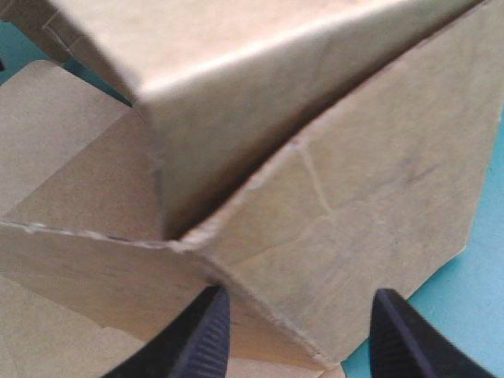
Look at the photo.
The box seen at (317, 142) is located 4.8 cm from the end effector's fingertips.
